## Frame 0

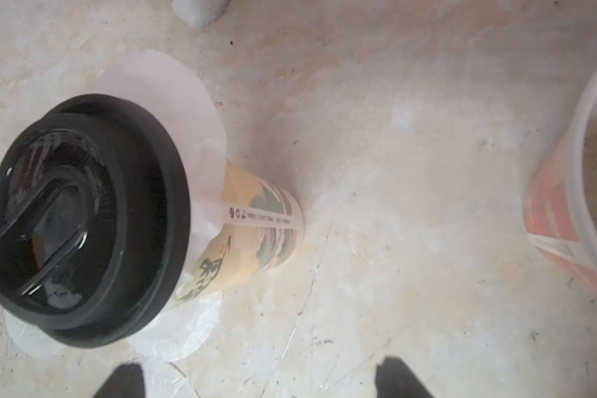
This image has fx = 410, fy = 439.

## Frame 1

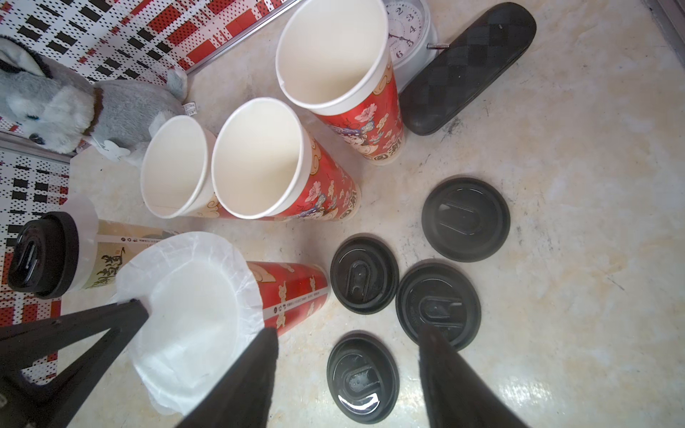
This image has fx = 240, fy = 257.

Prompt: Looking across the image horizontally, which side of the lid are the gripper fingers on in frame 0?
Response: Right.

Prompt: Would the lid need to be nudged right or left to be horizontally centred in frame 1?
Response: Left.

